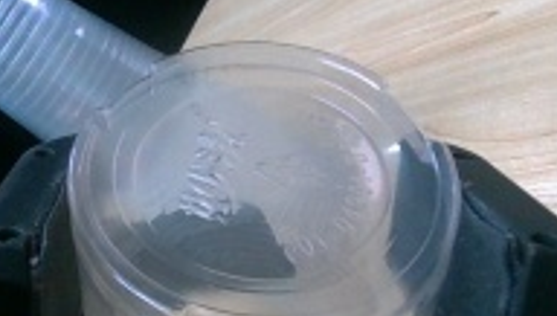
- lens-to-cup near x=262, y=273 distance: 3.2 in
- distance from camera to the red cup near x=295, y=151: Not found
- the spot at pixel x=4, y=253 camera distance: 2.7 in
